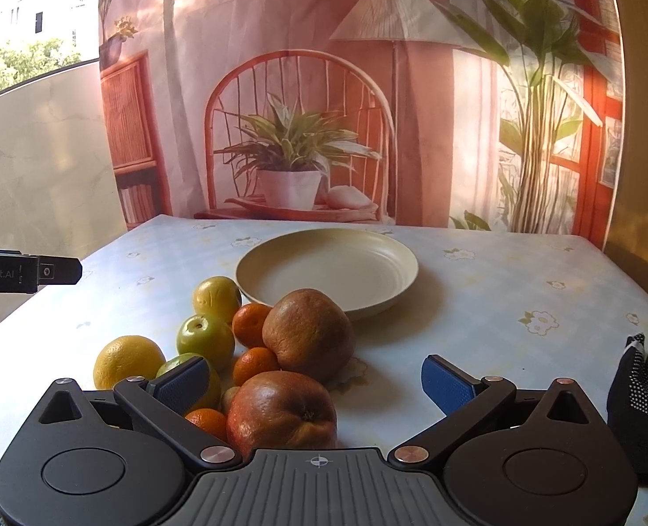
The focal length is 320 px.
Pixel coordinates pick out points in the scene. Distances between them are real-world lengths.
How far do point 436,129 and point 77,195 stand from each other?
41.40 inches

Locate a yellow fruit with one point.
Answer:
(216, 298)

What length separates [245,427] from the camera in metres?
0.140

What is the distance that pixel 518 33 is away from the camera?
0.423 meters

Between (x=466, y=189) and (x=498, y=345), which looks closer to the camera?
(x=498, y=345)

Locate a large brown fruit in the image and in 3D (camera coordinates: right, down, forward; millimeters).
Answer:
(309, 334), at (-10, 46, 208)

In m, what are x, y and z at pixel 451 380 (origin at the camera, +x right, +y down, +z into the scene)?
(0.045, 0.040, 0.104)

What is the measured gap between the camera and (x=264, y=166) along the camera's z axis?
2.187ft

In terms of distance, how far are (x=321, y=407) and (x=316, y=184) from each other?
55.0 centimetres

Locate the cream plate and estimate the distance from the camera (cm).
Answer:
(392, 255), 38.5 cm

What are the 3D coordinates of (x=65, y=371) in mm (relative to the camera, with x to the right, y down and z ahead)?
(-256, 103, 238)

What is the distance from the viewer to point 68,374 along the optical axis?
0.233 metres

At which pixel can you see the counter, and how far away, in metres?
(485, 290), 0.335 metres

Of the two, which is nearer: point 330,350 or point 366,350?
point 330,350

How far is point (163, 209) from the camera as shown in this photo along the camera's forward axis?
30.14 inches

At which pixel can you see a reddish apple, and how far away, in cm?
(282, 414), 14.2 cm

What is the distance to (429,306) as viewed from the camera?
12.41 inches

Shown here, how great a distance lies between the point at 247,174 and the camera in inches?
27.01

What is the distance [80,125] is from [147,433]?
3.712ft

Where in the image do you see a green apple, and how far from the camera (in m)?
(205, 337), 0.231 m

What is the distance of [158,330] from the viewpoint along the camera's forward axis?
0.983ft

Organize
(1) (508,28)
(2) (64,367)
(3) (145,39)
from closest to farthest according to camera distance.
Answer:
(2) (64,367) < (1) (508,28) < (3) (145,39)

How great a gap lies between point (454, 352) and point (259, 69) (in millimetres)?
605
